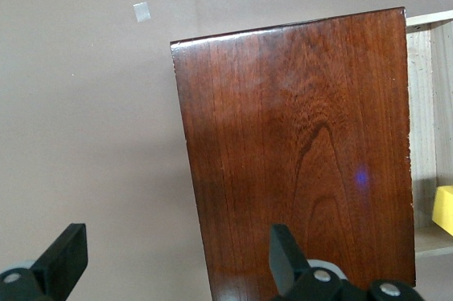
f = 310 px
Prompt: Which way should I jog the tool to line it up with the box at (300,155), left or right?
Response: right

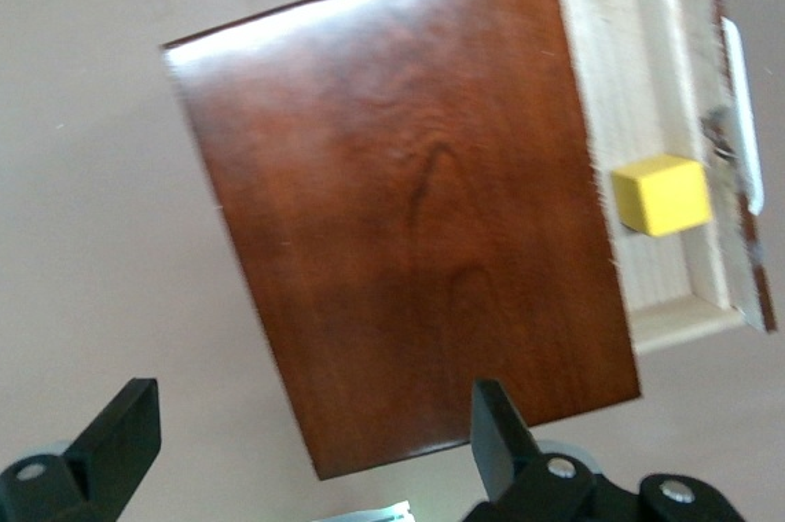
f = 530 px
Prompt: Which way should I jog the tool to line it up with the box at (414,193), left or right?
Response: right

